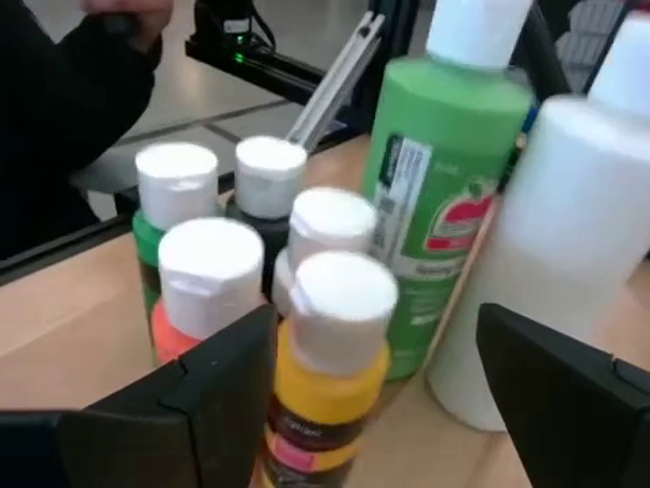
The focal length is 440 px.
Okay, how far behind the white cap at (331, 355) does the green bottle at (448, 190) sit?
roughly 0.036 metres
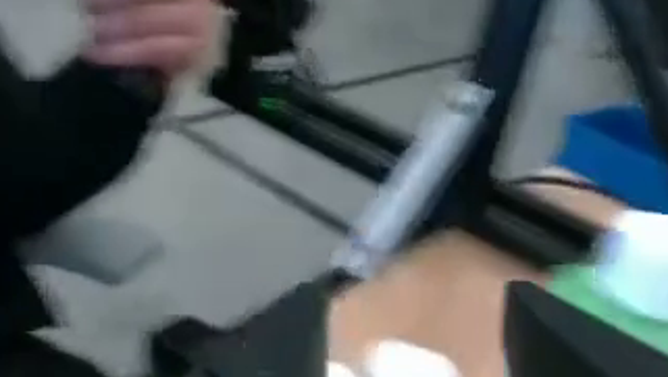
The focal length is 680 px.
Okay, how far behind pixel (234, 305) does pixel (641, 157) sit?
roughly 0.251 metres
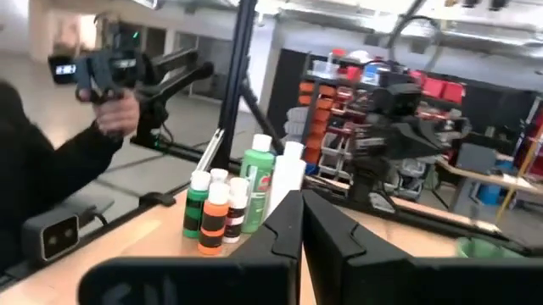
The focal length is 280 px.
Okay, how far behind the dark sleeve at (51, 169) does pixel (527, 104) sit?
roughly 3.012 metres
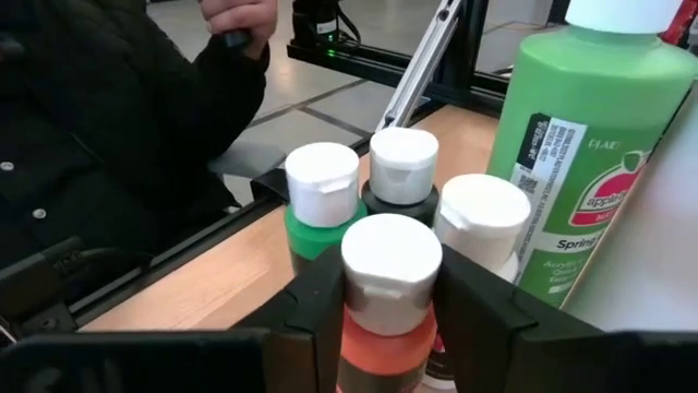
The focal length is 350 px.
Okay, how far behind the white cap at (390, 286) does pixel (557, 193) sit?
roughly 0.032 metres
